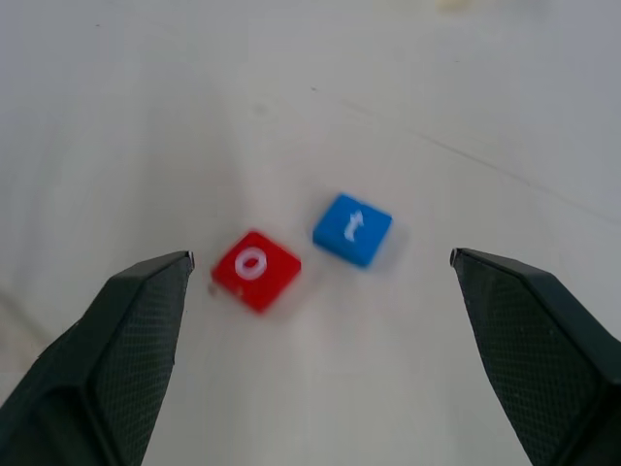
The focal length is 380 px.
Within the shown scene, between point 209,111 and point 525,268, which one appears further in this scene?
point 209,111

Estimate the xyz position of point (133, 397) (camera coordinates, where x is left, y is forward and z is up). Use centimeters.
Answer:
(3.1, 6.8, -2.9)

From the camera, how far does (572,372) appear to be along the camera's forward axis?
0.198 feet

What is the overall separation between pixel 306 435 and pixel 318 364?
3.0 cm

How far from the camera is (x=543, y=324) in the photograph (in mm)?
67

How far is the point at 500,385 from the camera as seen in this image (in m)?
0.08

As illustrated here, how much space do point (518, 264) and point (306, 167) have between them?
166 millimetres

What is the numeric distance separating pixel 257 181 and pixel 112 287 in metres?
0.16

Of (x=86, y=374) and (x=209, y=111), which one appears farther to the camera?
(x=209, y=111)

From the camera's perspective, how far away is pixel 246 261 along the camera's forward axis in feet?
0.64

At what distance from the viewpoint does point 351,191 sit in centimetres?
22.3

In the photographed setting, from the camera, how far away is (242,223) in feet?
0.68

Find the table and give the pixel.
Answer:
(146,116)

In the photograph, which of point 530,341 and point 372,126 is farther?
point 372,126

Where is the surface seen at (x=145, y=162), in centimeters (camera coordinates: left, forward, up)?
(9.8, 23.4, 4.3)

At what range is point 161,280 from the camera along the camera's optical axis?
82 mm

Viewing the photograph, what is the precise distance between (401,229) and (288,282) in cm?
7.0

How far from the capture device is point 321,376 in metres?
0.17
